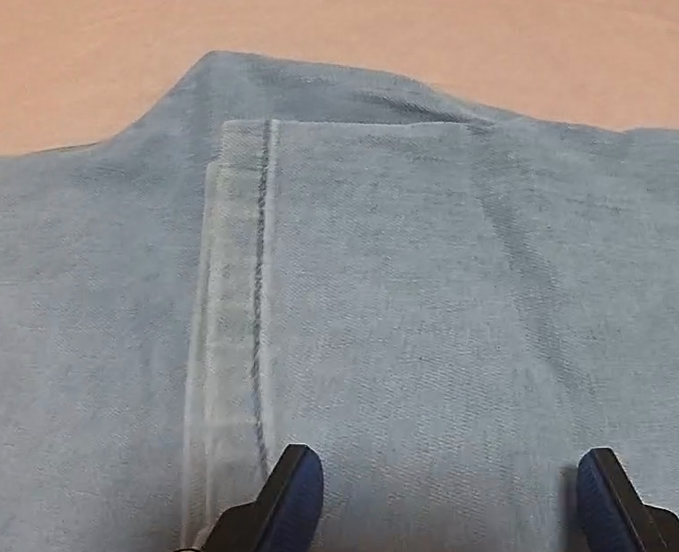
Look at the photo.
The depth of the spot at pixel x=537, y=367 is 5.0 in.
Of the spot at pixel x=559, y=127 and the spot at pixel x=666, y=391, the one in front from the camera's view is the spot at pixel x=666, y=391.
For the spot at pixel x=119, y=333 versus the spot at pixel x=250, y=194, the deeper object is the spot at pixel x=250, y=194.
Seen from the camera, the spot at pixel x=463, y=363 lies at a depth of 5.0 in.
